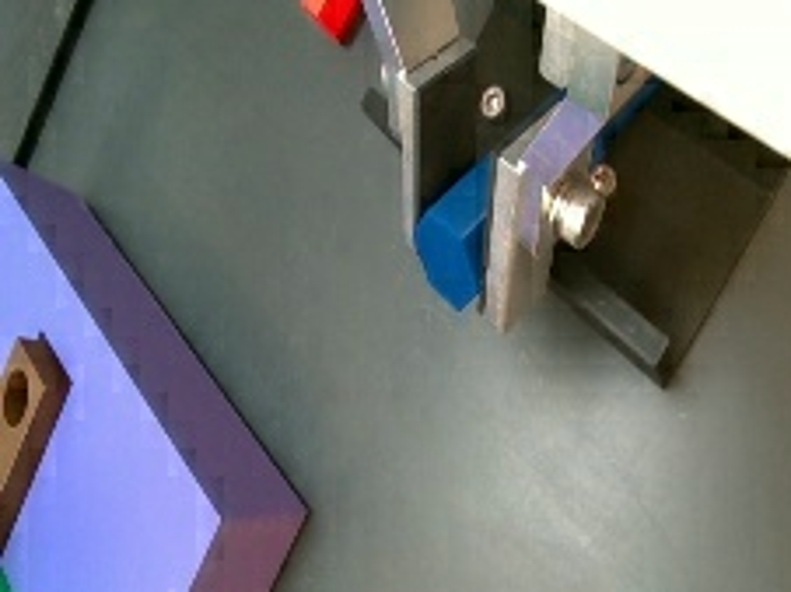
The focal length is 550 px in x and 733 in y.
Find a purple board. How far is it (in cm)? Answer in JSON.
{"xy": [155, 530], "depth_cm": 21.0}
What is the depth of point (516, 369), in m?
0.21
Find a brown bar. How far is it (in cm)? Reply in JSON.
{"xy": [36, 383], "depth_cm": 23.5}
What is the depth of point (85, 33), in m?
0.36
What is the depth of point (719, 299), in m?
0.18
